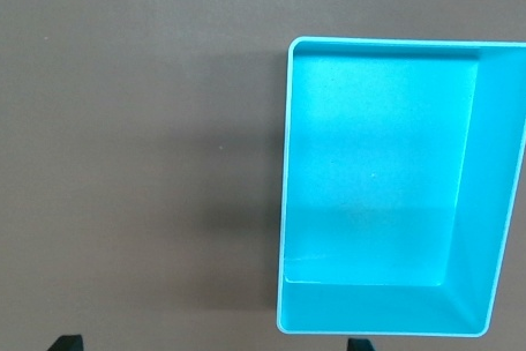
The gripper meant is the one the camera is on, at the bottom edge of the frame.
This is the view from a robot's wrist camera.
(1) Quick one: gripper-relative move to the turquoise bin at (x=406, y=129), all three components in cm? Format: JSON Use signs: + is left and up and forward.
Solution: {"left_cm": -20.5, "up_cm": 8.4, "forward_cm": 38.7}
